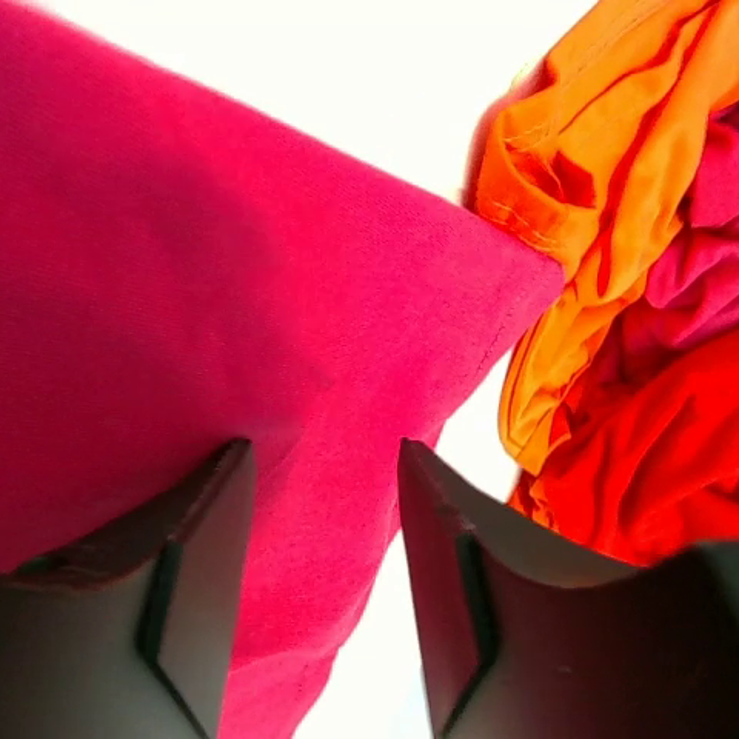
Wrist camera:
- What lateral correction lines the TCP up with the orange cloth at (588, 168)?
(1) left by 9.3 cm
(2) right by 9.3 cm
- 2
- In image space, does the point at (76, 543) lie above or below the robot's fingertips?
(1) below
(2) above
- 1
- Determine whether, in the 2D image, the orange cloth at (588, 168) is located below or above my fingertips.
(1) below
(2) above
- 2
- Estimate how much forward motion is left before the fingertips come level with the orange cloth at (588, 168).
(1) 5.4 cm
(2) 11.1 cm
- 2
